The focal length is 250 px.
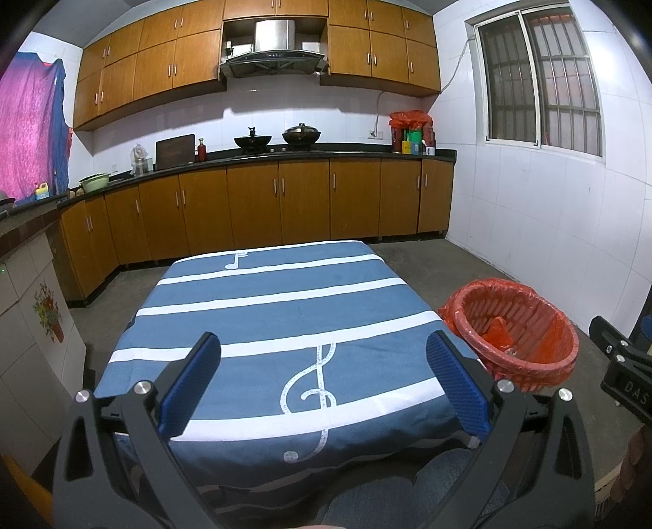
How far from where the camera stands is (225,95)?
5.887ft

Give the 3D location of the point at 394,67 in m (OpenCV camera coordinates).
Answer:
(0.627, -1.790, 1.653)

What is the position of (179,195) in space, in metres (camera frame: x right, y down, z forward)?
(-1.093, -0.526, 1.592)

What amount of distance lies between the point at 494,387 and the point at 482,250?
2.14 metres

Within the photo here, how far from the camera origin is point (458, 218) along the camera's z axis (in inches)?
80.19

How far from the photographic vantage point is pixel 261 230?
1.86 metres

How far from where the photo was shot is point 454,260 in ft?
5.90

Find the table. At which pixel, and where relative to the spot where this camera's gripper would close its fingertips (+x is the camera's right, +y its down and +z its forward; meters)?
(285,309), offset (-0.067, 0.040, 0.287)

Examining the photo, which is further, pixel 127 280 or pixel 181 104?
pixel 181 104

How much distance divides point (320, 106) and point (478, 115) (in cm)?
144.7

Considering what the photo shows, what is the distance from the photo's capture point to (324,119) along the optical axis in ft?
6.87

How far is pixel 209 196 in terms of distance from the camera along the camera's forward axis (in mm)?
1657

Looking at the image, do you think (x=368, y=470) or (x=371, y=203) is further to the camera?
(x=371, y=203)

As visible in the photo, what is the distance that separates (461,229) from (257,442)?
90.21 inches

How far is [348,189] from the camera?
187.2cm

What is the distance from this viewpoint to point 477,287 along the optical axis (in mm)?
458

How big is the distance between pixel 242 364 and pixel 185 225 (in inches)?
69.01

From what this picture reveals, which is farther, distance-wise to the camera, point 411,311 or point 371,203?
point 371,203
